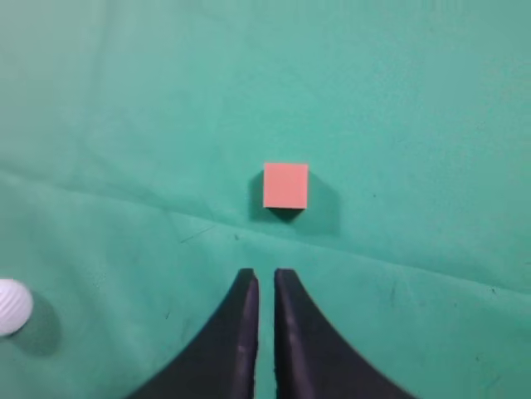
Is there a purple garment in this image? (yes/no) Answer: no
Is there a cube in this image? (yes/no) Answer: yes
